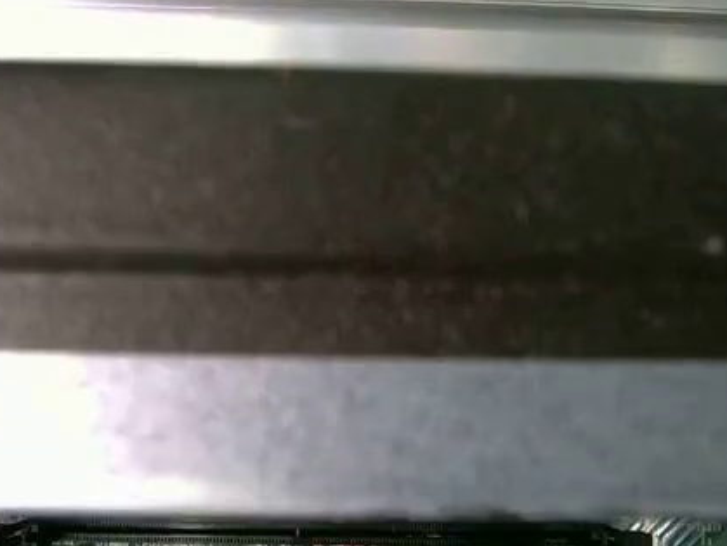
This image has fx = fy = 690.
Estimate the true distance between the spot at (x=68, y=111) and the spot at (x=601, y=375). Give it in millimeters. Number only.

24

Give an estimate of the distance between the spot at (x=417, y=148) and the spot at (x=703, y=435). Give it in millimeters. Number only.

17

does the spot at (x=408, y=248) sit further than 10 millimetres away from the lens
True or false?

True

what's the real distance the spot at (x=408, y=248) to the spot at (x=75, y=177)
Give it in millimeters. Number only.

14

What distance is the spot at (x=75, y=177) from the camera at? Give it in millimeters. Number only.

28

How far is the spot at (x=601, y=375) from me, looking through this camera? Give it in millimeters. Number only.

28

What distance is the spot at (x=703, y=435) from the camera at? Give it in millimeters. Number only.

28

